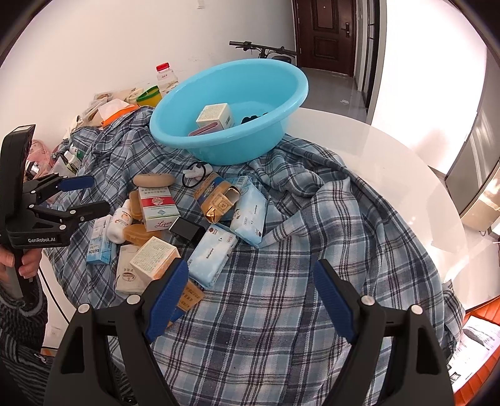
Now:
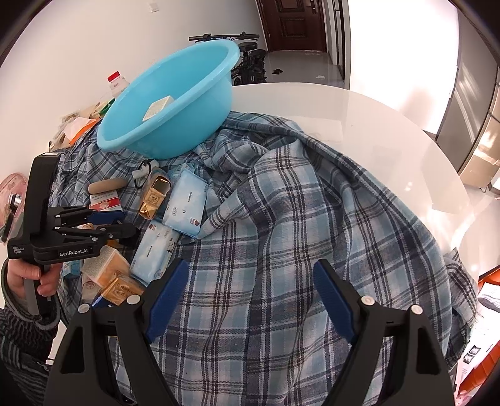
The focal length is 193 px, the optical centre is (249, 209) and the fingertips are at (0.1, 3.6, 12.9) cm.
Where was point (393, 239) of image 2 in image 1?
[407, 267]
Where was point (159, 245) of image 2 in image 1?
[221, 249]
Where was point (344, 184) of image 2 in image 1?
[379, 220]
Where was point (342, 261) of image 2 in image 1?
[373, 279]
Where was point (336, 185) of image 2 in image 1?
[372, 220]
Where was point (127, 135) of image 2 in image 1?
[194, 139]
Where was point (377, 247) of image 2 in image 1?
[395, 271]
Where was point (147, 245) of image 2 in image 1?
[207, 247]
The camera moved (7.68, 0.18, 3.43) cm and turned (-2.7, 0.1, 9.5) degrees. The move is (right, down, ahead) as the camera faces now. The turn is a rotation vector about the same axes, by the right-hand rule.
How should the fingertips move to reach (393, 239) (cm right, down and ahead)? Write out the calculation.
Same point in image 1: (407, 267)
Lens distortion: too large to triangulate
Depth ~ 16.2 cm
Right of the camera ~ 15.3 cm
Down from the camera ~ 3.2 cm
Offset = (right, down, depth) - fingertips = (15.3, 3.2, 16.2) - (0.1, 3.6, 12.9) = (15.2, -0.4, 3.3) cm
If I closed now, would that point be between the fingertips? no
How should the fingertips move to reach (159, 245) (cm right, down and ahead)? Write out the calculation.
Same point in image 1: (221, 249)
Lens distortion: too large to triangulate
Depth ~ 20.3 cm
Right of the camera ~ -10.5 cm
Down from the camera ~ 4.1 cm
Offset = (right, down, depth) - fingertips = (-10.5, 4.1, 20.3) - (0.1, 3.6, 12.9) = (-10.6, 0.5, 7.4) cm
If I closed now, would that point be between the fingertips? no
